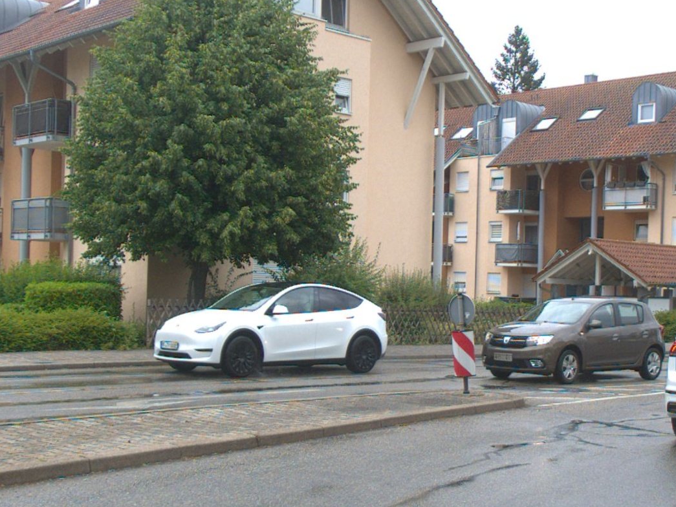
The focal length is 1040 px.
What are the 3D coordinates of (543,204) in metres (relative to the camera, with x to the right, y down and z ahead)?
(11.08, -2.54, 56.17)

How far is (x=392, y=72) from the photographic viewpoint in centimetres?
3535

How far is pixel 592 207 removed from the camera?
184 ft

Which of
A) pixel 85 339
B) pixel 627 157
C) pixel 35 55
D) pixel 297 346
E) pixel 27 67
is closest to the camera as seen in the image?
pixel 297 346

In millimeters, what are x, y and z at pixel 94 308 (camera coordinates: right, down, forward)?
(-5383, 1159, 23144)

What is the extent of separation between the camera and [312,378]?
18.1 meters

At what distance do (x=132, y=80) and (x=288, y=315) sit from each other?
7512 mm

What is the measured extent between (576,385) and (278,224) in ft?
26.3

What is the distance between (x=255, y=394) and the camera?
14.8 m

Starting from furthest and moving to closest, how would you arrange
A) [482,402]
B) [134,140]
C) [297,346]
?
[134,140], [297,346], [482,402]

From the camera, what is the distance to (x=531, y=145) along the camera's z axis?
57425 millimetres

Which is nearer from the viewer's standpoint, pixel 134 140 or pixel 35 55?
pixel 134 140

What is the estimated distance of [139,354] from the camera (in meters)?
21.0

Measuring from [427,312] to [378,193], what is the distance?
744 centimetres

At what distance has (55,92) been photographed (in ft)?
113

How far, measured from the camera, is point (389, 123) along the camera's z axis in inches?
1390

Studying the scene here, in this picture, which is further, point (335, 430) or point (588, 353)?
point (588, 353)

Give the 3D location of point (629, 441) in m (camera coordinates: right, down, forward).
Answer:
(3.12, 1.92, 11.08)

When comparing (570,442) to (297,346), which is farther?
(297,346)

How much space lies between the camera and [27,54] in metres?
30.7

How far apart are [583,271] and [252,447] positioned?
3217 centimetres

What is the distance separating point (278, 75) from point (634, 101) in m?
34.4

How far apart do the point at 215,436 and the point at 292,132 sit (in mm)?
14810
